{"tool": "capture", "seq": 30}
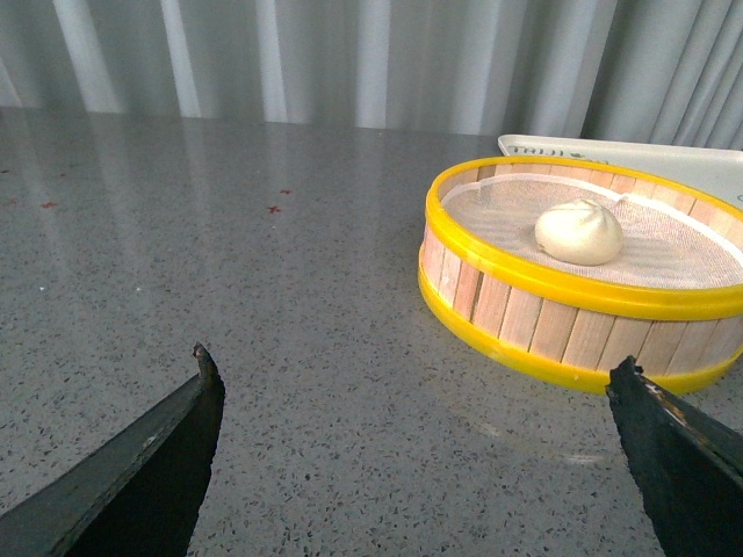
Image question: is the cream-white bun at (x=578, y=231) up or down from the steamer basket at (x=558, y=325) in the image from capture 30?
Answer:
up
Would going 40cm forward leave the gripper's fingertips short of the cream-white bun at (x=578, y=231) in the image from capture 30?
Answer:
no
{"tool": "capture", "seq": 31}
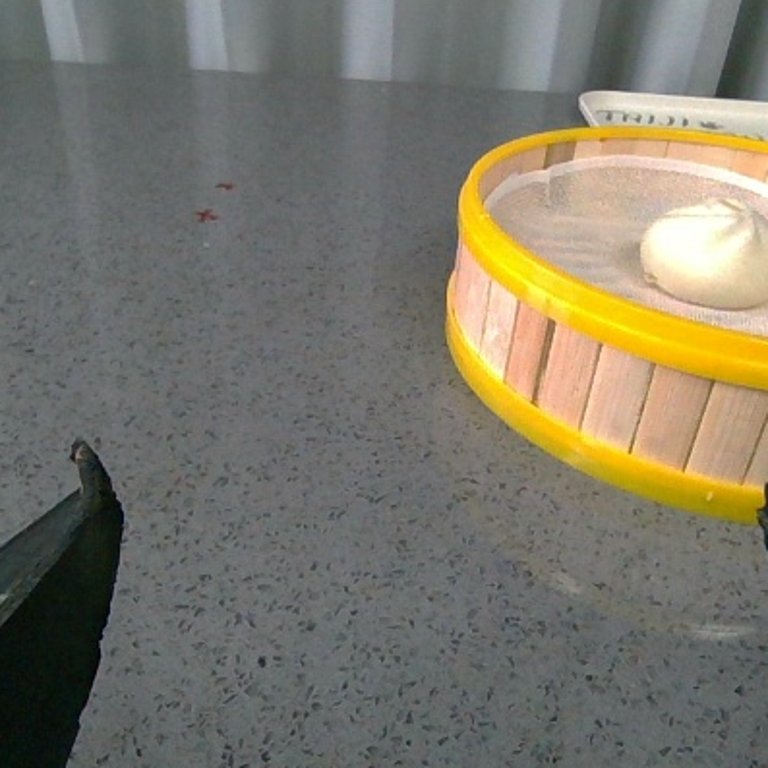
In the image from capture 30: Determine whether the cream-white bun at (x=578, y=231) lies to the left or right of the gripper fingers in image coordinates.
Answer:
right
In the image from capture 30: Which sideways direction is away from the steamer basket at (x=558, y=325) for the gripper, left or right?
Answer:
left
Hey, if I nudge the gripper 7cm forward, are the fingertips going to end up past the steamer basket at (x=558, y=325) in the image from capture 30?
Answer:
no
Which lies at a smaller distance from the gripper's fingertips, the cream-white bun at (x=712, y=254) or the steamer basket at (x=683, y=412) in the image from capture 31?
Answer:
the steamer basket
